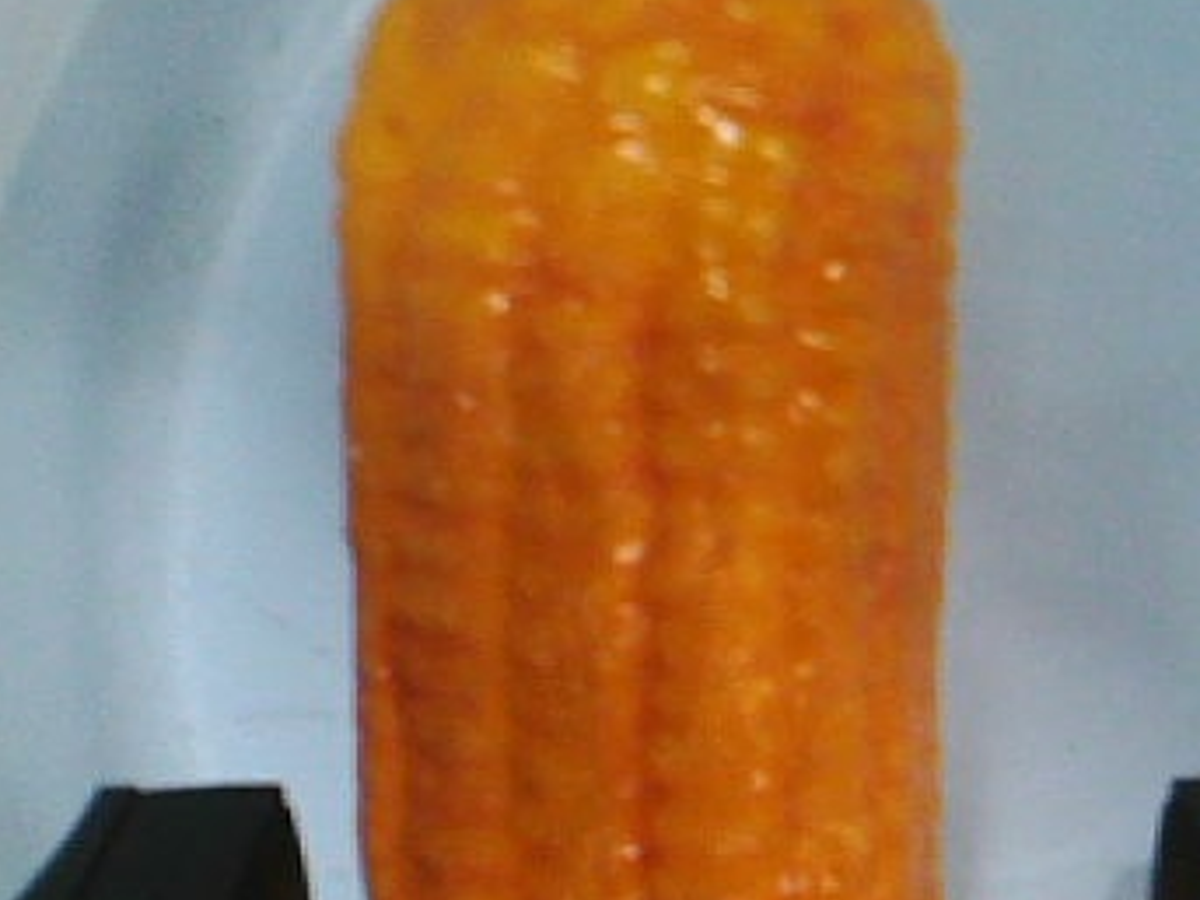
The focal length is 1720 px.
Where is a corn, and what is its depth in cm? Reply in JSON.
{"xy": [648, 141], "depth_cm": 10.8}
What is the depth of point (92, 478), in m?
0.168
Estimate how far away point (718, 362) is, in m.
0.110
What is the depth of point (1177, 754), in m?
0.144
